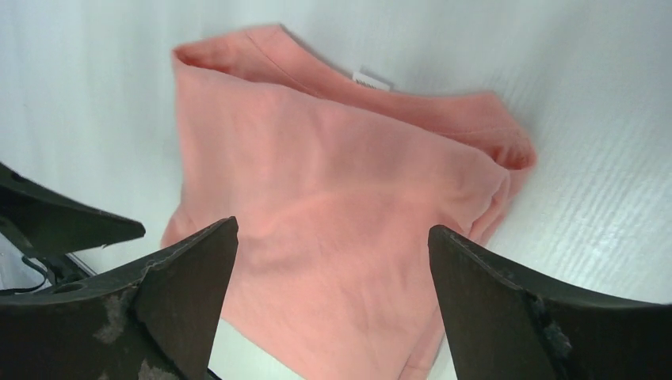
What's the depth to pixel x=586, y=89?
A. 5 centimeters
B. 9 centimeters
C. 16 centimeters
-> C.
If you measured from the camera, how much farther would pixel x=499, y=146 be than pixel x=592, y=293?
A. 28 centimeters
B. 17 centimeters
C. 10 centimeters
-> C.
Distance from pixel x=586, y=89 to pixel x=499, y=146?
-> 4 centimeters
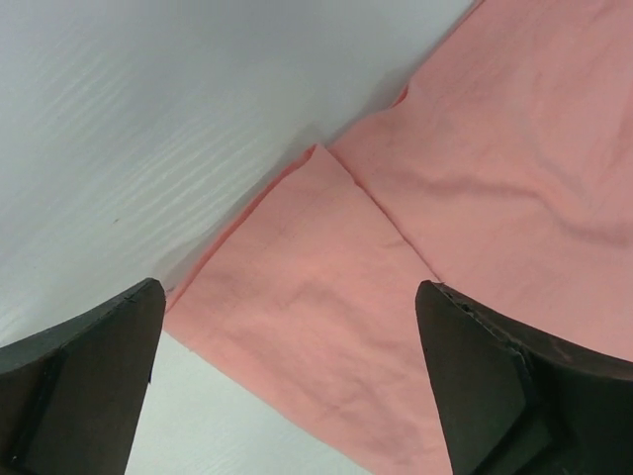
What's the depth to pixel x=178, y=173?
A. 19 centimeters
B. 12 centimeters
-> A.
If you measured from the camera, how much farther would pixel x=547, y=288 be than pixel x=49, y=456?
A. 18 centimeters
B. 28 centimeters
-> A.
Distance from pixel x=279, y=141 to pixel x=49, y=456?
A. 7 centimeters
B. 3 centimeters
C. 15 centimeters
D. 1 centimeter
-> C.
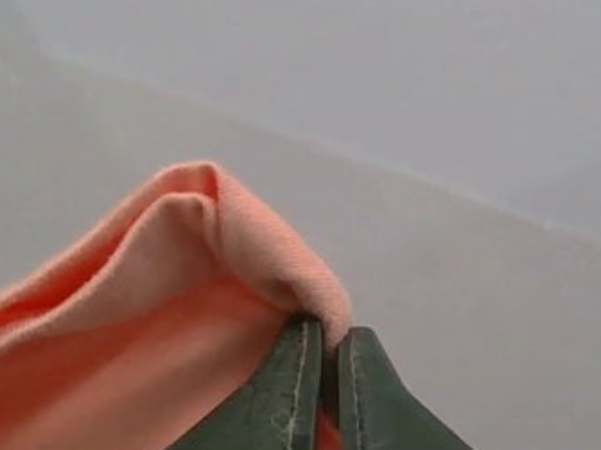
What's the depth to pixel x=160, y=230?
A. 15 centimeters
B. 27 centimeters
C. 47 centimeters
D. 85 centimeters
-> A.
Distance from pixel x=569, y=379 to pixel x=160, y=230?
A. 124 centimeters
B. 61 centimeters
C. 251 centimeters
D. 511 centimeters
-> B.
